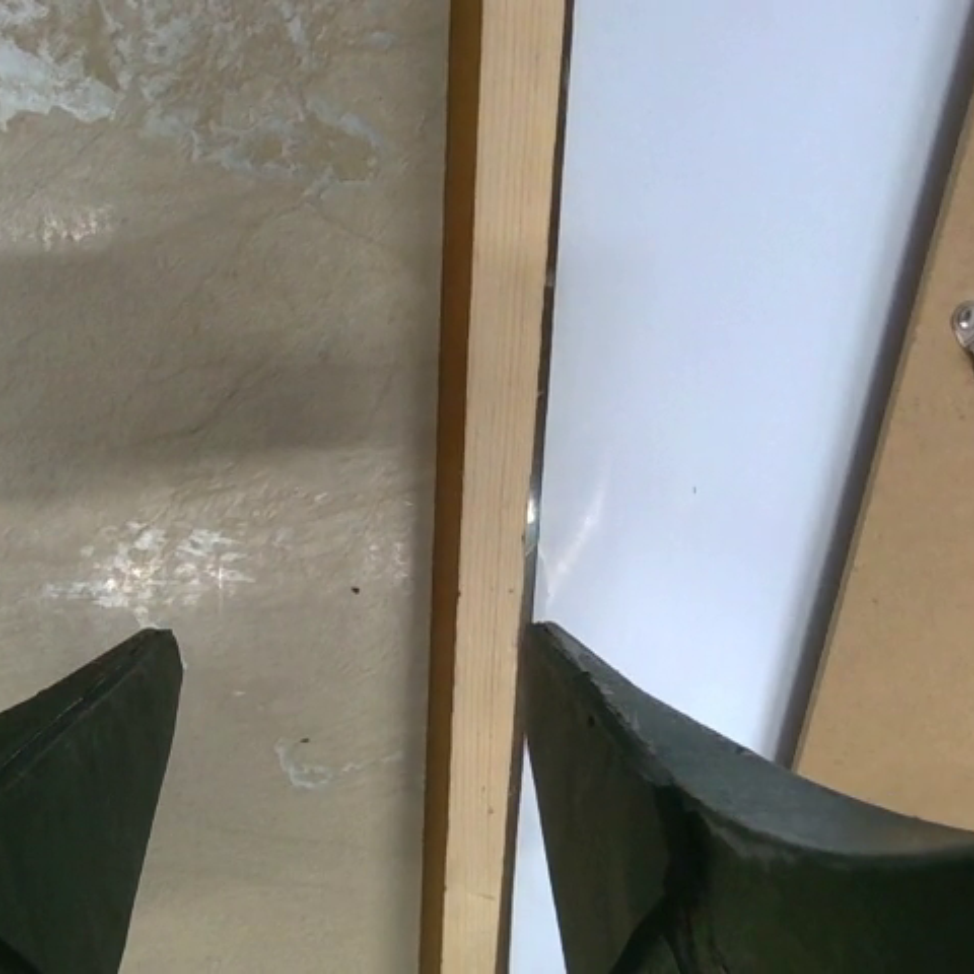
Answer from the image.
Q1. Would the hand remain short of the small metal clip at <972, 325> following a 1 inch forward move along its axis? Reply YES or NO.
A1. YES

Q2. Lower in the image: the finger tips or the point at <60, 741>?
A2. the point at <60, 741>

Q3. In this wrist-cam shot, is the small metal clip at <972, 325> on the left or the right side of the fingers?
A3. right

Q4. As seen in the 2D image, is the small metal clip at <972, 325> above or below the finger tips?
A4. above

